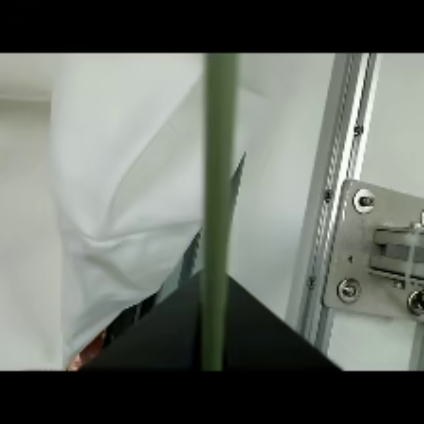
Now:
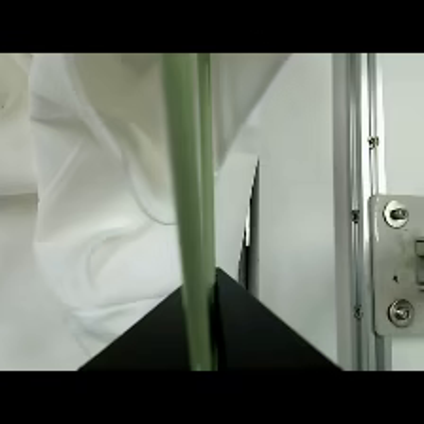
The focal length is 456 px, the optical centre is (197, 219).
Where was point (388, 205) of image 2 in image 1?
[359, 191]
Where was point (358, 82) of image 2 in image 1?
[357, 71]
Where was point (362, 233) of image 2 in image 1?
[330, 213]
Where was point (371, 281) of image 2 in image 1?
[329, 257]
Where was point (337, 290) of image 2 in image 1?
[297, 260]
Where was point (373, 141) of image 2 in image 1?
[359, 129]
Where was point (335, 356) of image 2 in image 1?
[283, 318]
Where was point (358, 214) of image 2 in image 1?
[331, 195]
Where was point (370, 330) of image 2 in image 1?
[318, 300]
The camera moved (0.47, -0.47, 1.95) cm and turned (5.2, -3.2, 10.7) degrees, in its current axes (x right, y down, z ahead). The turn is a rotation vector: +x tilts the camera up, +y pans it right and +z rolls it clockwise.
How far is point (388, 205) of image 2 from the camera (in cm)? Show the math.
Same point in image 1: (359, 191)
Lens distortion: small
Without the rotation = (359, 191) rotated by (-5.2, 3.2, -10.7) degrees = (383, 200)
Disparity in x = 383 - 388 = -5 px, too small to triangulate
Depth ~ 31.5 cm
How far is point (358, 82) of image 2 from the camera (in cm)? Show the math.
Same point in image 1: (357, 71)
Lens distortion: small
Without the rotation = (357, 71) rotated by (-5.2, 3.2, -10.7) degrees = (355, 84)
Disparity in x = 355 - 358 = -3 px, too small to triangulate
Depth ~ 33.1 cm
